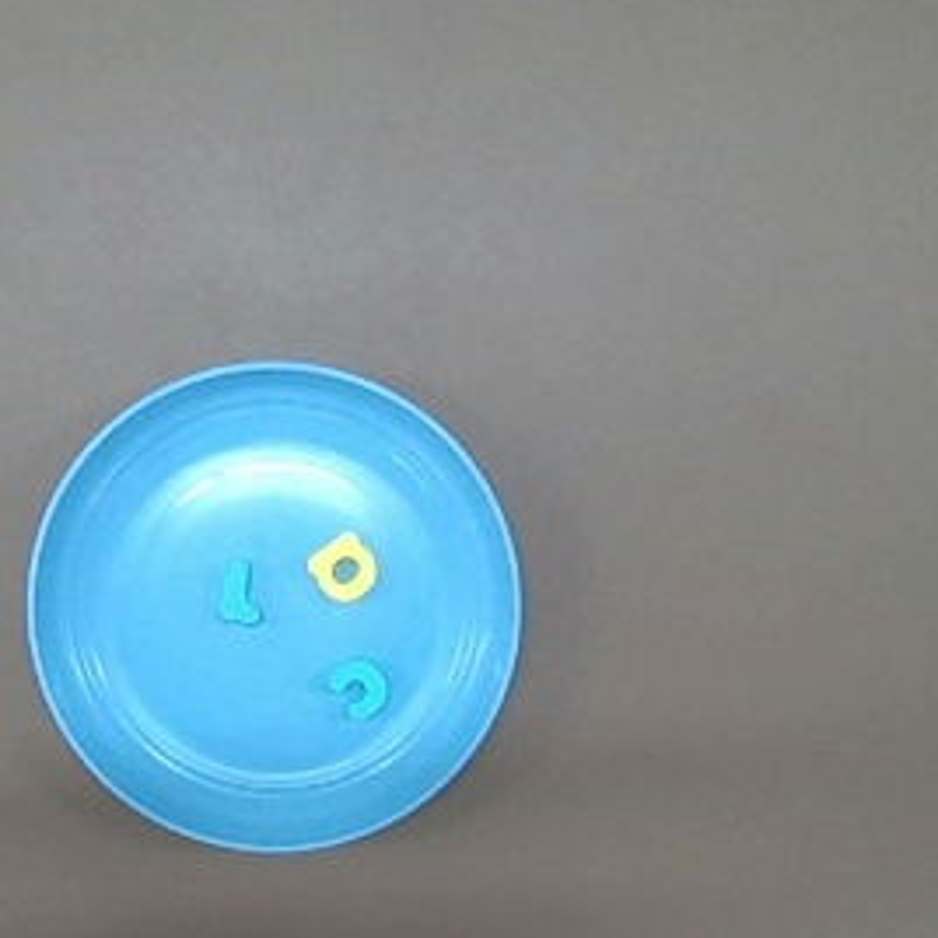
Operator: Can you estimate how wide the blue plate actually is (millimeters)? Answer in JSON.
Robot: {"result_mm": 199}
